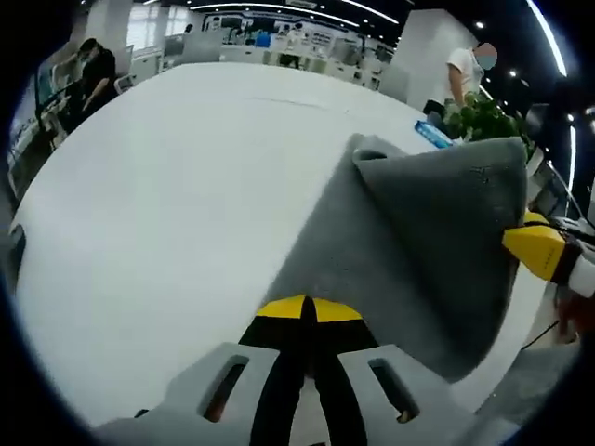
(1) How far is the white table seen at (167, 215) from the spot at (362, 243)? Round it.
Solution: 17 centimeters
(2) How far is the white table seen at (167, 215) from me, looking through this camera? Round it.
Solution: 14 centimeters
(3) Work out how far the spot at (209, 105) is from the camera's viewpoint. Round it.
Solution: 29 centimeters
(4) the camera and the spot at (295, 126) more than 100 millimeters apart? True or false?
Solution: True
